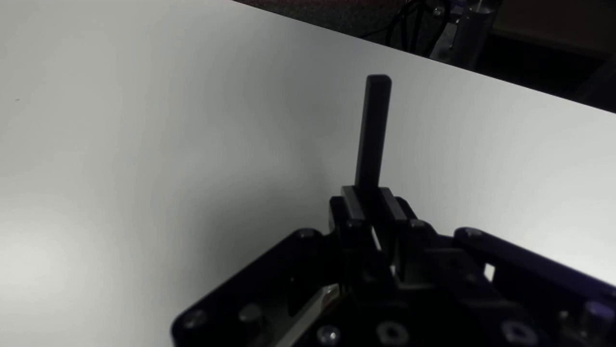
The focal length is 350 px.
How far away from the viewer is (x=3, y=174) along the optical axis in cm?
40.7

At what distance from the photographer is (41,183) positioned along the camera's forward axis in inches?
15.36

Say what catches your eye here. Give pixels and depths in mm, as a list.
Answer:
- spoon [374, 130]: 158 mm

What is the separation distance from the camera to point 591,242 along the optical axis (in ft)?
0.834

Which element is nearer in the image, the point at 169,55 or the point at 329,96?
the point at 329,96

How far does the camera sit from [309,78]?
34.7 cm

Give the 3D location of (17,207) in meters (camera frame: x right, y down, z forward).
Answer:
(-0.323, 0.037, 0.388)

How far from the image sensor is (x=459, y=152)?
294mm

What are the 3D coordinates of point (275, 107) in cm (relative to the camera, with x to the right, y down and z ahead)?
(-3.2, -6.6, 34.7)

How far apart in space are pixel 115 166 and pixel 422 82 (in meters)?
0.323

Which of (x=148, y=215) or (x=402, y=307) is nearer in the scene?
(x=402, y=307)

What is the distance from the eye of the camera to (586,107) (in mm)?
279

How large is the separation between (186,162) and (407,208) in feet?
0.873

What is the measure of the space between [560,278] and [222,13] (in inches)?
15.84

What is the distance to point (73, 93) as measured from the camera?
0.418m

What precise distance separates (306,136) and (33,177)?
0.317m

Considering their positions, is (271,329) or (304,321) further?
(304,321)

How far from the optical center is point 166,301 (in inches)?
12.53
